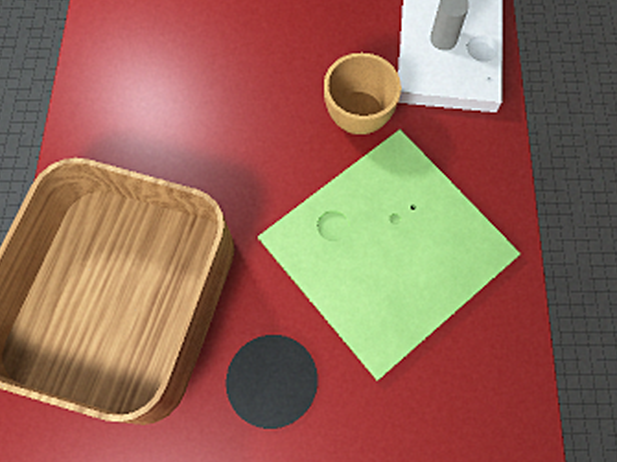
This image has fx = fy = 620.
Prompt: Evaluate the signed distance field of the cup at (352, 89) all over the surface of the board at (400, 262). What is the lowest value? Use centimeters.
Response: 1.6

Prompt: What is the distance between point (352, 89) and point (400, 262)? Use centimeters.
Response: 22.9

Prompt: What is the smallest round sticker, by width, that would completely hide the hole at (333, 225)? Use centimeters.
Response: 3.8

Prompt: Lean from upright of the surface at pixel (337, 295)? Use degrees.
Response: 90

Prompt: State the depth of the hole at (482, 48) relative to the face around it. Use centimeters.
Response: 1.3

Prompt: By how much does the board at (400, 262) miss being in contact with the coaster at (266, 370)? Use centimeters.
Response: 3.7

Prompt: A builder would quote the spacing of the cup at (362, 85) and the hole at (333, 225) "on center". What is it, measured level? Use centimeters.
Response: 15.4

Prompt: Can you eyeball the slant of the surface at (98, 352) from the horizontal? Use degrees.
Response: 0

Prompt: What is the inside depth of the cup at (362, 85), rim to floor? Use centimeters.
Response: 5.8

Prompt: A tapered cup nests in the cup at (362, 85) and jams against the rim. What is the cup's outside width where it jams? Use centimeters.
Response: 7.9

